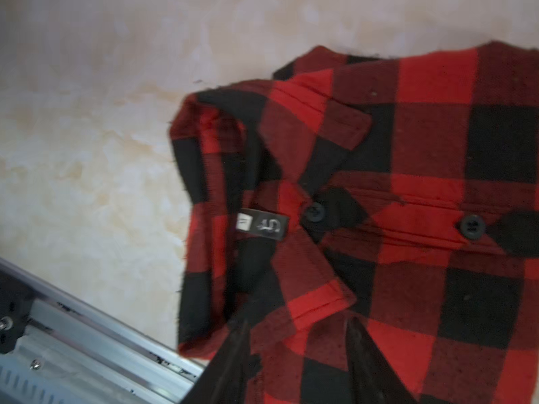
Which direction, right or left, in the camera's frame, would you tell someone to slide the black button at <473, 225> so it sits level with the gripper side to side?
A: left
B: right
=> A
If the black woven neck label at <261, 223> and the black button at <473, 225> swapped places, which one would move leftward in the picture, the black woven neck label at <261, 223> or the black button at <473, 225>?
A: the black button
B: the black woven neck label
=> A
